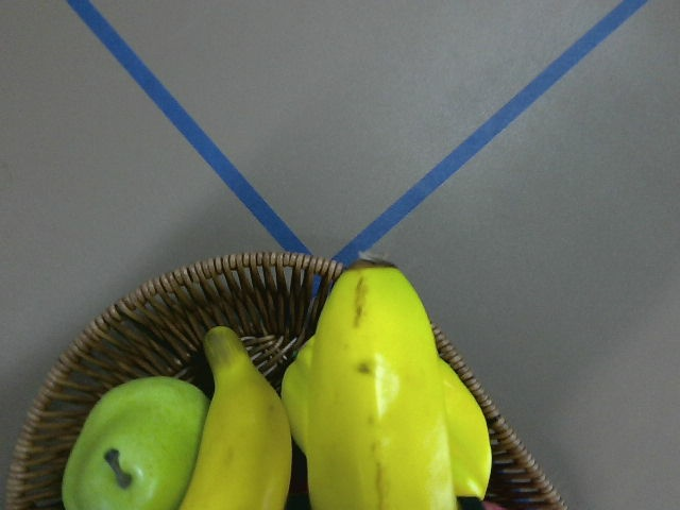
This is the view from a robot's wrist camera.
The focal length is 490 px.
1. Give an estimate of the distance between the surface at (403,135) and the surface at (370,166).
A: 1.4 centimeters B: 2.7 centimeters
B
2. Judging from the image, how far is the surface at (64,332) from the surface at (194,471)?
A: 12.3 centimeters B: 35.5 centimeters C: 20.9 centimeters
A
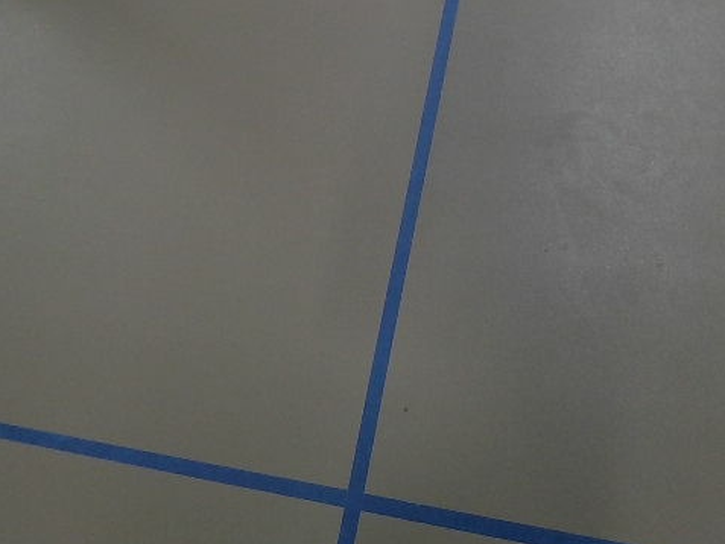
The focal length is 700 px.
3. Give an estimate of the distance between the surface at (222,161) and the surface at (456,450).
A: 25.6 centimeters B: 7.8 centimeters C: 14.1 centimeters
A
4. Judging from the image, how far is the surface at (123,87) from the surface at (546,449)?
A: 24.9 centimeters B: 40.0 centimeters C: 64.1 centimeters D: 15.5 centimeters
B
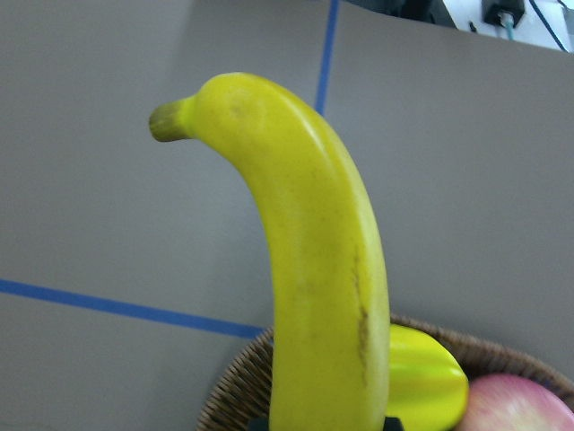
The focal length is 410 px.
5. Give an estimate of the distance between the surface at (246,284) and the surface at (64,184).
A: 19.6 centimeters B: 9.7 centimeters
A
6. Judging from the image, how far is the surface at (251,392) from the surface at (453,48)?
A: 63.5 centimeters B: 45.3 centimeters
B
